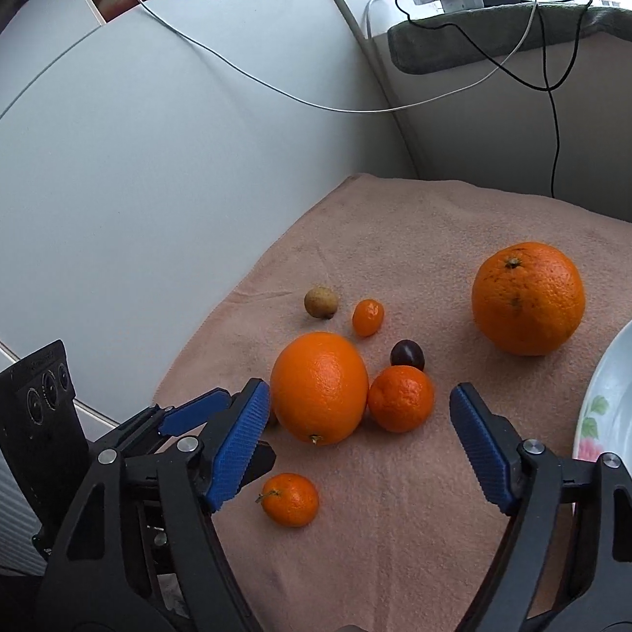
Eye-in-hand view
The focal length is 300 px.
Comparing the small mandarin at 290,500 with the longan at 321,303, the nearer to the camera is the small mandarin.
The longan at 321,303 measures 3 centimeters across.
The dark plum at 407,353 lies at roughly 19 centimeters from the camera.
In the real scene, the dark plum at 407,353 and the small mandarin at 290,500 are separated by 12 centimeters, point to point.
